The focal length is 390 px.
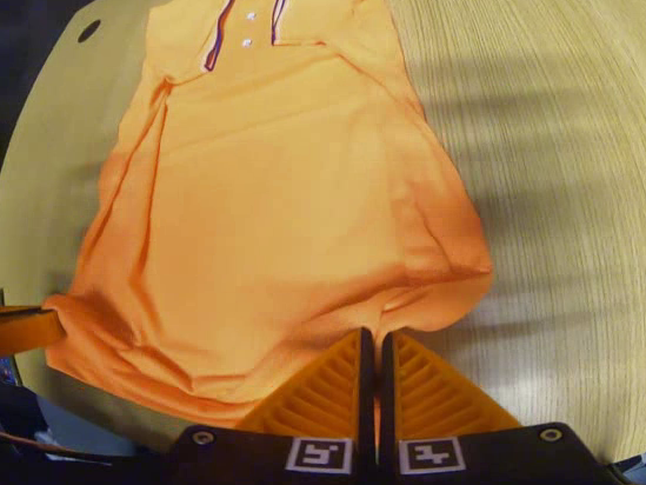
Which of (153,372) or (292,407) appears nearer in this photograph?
(292,407)

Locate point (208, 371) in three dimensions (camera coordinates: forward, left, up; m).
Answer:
(0.223, 0.074, -0.095)

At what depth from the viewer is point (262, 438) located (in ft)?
0.27

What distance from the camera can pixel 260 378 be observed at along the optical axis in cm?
20.9

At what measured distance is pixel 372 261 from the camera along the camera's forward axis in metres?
0.21

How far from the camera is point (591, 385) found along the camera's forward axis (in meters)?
0.15

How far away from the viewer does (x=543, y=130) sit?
190 millimetres

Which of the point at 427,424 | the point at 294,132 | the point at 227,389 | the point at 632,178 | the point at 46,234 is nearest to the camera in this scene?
the point at 427,424

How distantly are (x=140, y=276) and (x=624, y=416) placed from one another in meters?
0.33

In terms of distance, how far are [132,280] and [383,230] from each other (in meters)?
0.18

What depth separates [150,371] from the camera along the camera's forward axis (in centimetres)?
23.0

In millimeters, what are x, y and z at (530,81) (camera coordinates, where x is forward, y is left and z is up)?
(199, -134, 115)

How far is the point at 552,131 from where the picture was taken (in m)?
0.19

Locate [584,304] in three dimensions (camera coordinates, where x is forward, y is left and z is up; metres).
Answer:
(0.165, -0.135, -0.044)

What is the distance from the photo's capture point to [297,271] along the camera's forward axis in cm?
21.9

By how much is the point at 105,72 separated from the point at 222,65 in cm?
21.9

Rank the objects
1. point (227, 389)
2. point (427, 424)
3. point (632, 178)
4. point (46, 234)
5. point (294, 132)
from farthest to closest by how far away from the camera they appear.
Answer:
point (46, 234) > point (294, 132) > point (227, 389) > point (632, 178) > point (427, 424)

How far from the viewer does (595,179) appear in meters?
0.17

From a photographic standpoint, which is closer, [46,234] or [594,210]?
[594,210]

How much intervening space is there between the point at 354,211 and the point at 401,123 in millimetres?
70

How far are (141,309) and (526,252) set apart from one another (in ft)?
0.82

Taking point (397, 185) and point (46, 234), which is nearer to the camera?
point (397, 185)

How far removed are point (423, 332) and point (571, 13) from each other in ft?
0.94
